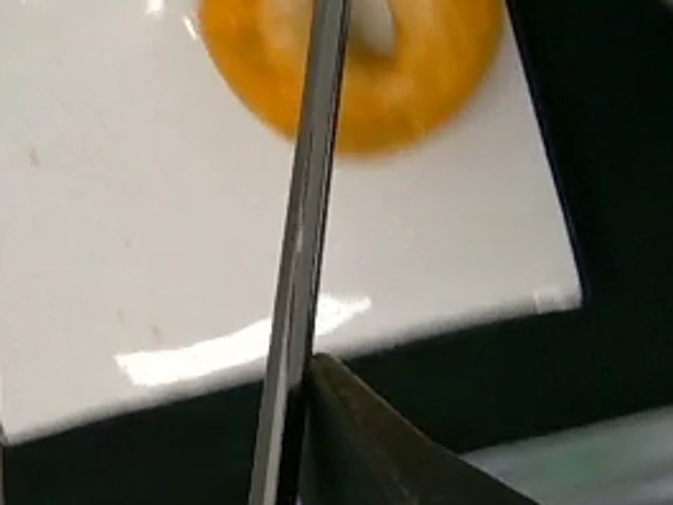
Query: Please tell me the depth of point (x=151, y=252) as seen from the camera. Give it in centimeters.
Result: 35
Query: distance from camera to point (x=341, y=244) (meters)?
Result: 0.34
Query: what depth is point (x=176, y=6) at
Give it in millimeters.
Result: 323
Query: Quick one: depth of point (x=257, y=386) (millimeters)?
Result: 364
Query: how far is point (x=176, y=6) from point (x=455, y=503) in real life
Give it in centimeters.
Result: 26
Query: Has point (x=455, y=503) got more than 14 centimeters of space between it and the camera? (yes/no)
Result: No.
